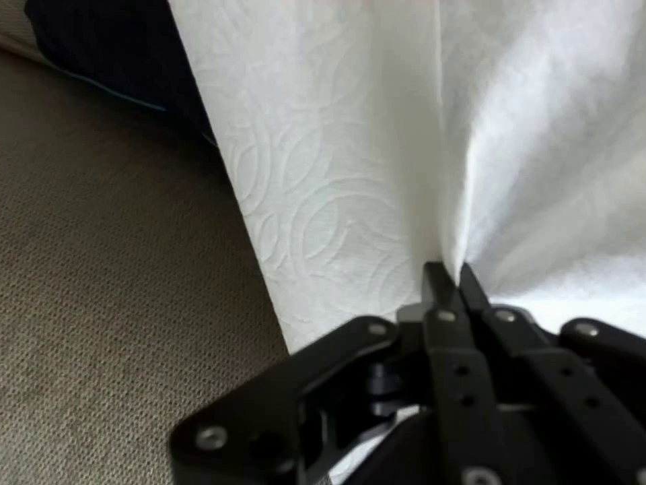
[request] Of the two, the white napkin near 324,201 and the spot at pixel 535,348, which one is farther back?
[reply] The white napkin near 324,201.
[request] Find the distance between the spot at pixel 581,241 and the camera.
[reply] Approximately 17 cm.
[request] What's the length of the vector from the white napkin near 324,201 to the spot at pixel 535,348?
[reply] Approximately 10 cm.
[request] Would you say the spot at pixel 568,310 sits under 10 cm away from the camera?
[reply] No.
